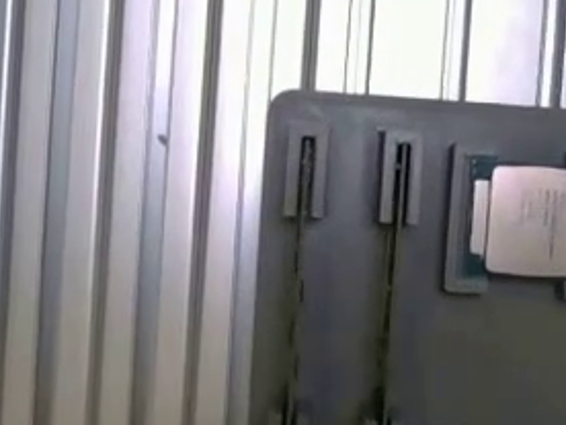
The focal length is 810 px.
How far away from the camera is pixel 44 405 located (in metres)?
0.337

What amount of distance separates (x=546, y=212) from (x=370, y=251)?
0.230 feet

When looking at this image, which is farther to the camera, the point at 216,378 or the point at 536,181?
the point at 216,378

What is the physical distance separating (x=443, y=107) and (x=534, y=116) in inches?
1.44

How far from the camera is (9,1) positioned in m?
0.332

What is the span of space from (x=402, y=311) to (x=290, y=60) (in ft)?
0.366

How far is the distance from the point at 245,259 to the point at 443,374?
9.4 cm

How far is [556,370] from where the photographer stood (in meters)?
0.325

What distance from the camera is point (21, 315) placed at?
13.20 inches

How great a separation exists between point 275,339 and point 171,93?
11.0 cm

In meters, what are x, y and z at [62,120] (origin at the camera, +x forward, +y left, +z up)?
(0.337, 0.091, 0.038)

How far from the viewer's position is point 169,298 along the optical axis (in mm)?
335

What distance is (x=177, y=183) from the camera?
1.096 ft

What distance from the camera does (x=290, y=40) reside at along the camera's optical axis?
33.1cm

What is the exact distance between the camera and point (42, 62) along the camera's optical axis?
0.333m

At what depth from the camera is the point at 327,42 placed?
0.330 m

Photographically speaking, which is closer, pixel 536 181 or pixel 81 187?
pixel 536 181

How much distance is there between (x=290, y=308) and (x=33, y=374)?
11.0 cm

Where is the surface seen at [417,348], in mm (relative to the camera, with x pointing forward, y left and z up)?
(325, -54, -55)

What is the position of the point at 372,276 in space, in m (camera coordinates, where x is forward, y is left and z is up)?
(0.325, -0.036, -0.026)
